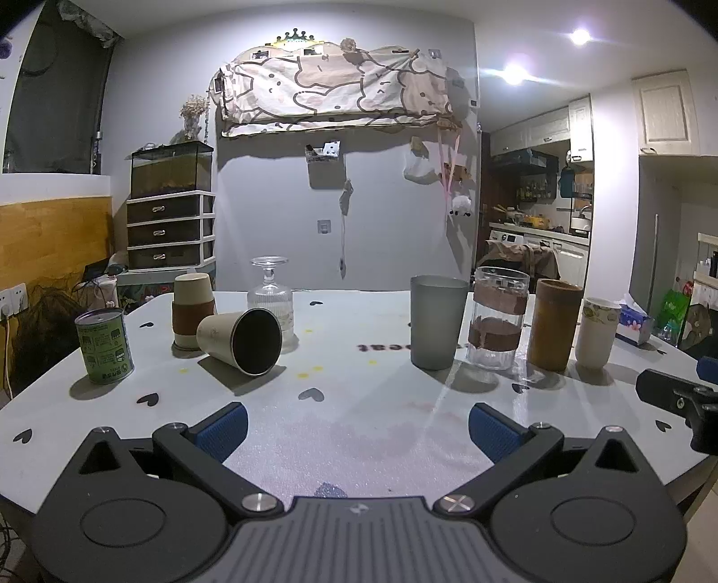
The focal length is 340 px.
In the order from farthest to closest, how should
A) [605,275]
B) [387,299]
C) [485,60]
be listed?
[605,275], [485,60], [387,299]

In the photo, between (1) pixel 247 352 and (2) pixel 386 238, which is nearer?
(1) pixel 247 352

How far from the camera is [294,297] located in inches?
29.18

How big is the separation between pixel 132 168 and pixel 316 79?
81.0 centimetres

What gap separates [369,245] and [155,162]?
949 mm

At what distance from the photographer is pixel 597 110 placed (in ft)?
4.616

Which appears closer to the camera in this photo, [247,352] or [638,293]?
[247,352]

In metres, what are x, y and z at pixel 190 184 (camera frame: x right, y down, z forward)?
(-0.612, -0.525, 1.036)

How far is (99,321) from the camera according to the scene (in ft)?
1.060

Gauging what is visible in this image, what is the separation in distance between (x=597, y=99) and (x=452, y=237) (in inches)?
63.11

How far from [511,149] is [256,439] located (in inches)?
135.36

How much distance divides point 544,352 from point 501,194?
3.456 m

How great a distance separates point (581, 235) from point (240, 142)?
217.1 cm

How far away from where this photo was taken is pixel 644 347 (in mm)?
491

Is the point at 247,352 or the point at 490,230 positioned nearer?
the point at 247,352

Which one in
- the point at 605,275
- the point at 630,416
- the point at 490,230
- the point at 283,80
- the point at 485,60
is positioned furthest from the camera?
the point at 490,230

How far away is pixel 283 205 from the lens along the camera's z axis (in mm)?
1269

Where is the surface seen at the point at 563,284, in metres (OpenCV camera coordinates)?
(0.304, -0.064, 0.426)

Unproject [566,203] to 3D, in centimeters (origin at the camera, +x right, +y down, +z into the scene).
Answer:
(192.9, -114.8, 250.6)

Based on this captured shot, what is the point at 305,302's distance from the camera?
2.303ft

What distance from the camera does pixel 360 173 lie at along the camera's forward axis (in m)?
1.250

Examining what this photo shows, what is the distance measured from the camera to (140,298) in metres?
1.042

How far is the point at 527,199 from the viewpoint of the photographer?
3.107 m
